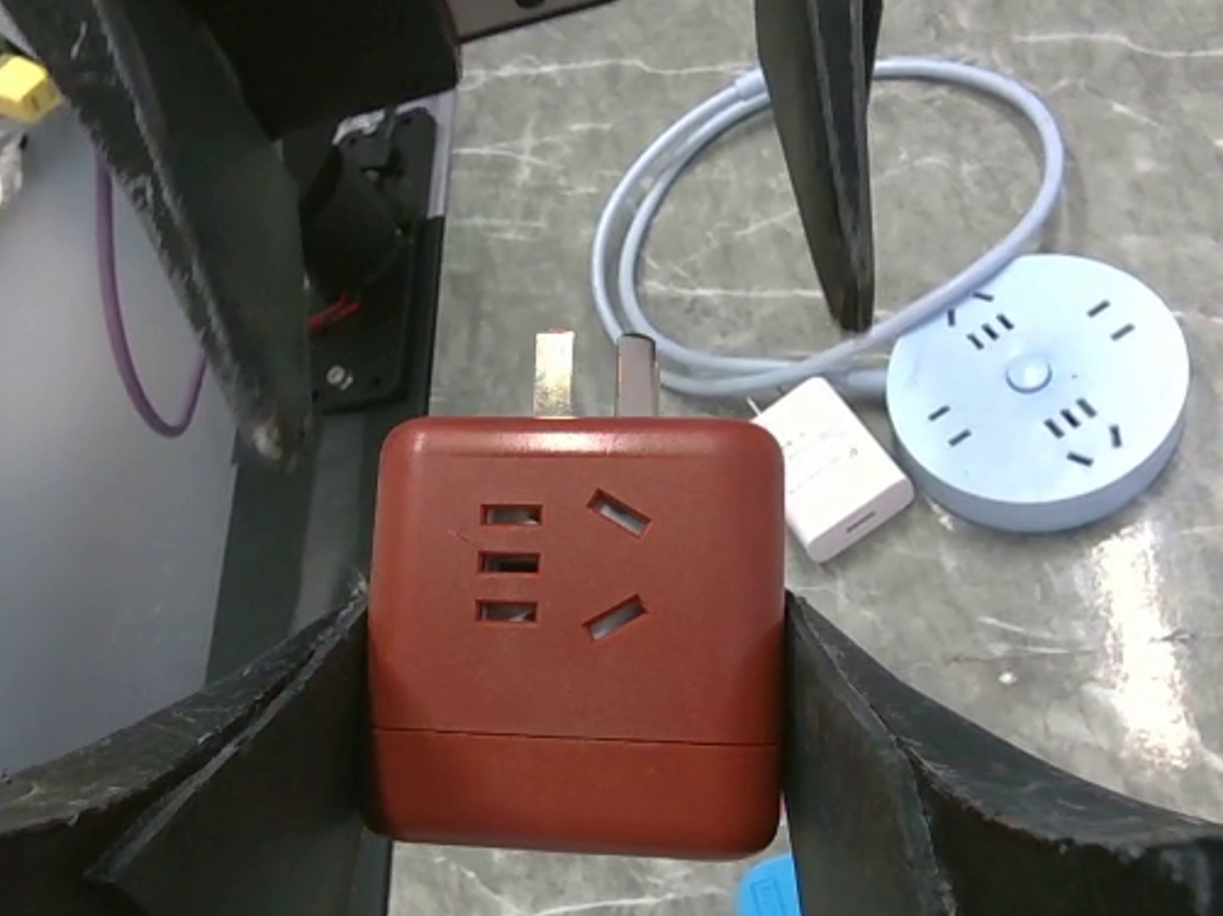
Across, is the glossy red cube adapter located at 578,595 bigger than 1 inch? Yes
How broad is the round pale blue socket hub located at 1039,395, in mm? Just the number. 102
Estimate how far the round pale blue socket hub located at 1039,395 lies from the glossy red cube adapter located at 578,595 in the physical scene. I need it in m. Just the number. 0.268
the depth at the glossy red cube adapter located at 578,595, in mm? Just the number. 124
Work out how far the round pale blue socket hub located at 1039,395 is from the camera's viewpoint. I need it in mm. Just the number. 337
